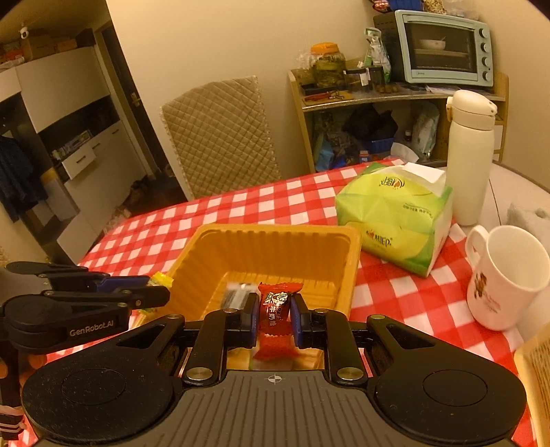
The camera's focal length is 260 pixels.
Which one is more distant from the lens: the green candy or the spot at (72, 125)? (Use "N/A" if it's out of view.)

N/A

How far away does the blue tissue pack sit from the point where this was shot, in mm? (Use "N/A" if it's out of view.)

N/A

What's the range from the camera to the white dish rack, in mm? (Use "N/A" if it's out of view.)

N/A

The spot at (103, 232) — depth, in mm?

2072

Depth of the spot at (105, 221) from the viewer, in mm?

2136

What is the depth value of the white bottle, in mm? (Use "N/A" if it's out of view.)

244

